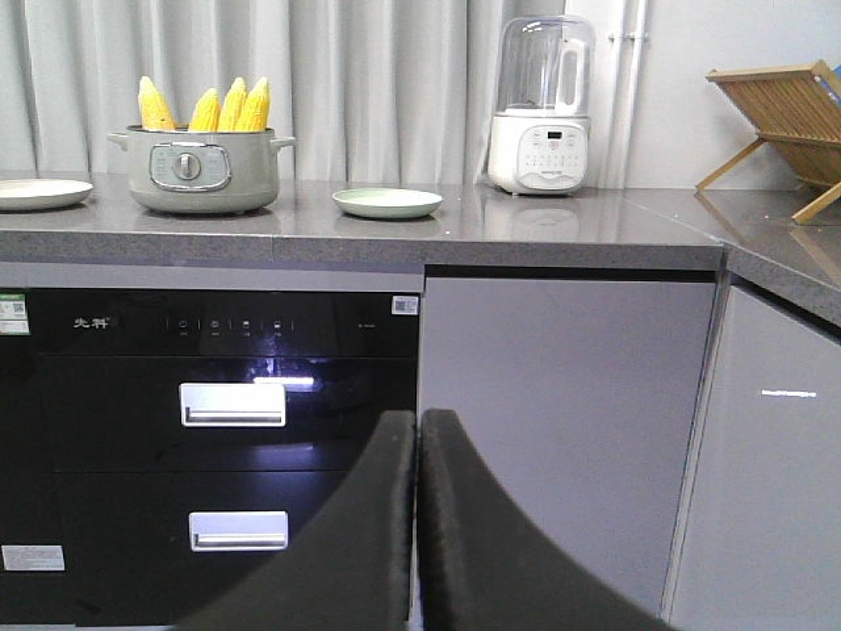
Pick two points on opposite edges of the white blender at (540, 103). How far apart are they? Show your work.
Actual size ≈ 21.2 cm
Endpoints: (495, 101), (586, 107)
Size in pixels = √((586 - 495)² + (107 - 101)²) = 91 px
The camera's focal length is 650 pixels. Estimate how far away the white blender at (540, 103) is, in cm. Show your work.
Distance from the camera = focal length · actual size / size in pixels = 650 · 21.2 / 91 = 151.4 cm
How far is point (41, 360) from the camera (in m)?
0.999
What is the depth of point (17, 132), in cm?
149.0
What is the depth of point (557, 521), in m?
1.151
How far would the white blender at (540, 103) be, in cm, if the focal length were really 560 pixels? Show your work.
Distance from the camera = focal length · actual size / size in pixels = 560 · 21.2 / 91 = 130.5 cm
